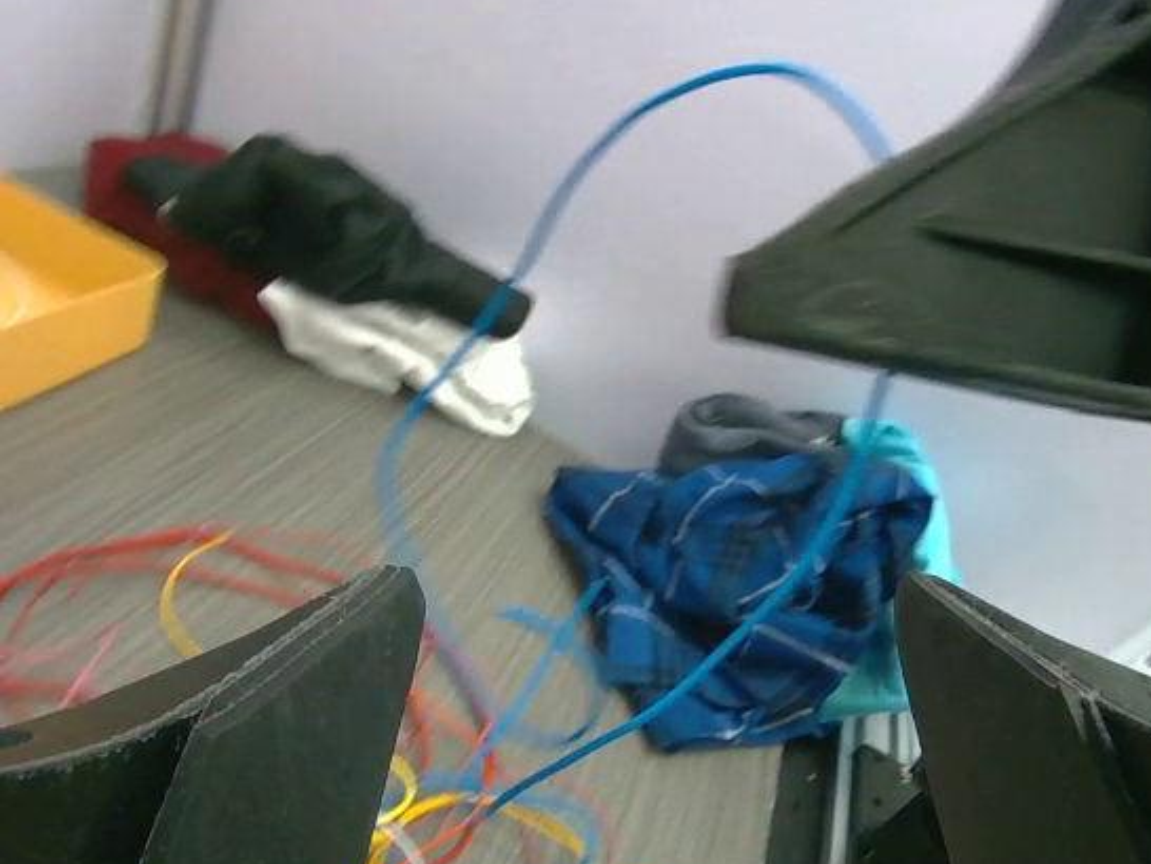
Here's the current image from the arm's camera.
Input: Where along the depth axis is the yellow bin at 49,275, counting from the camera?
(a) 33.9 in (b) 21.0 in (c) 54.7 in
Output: (b)
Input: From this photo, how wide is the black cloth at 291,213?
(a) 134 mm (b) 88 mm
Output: (b)
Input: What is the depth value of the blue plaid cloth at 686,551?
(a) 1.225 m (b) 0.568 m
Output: (b)
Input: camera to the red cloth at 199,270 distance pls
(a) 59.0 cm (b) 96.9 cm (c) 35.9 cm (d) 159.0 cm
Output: (a)
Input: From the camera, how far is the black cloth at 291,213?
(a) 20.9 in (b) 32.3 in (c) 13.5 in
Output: (a)
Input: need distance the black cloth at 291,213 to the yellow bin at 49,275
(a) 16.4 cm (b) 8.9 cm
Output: (a)
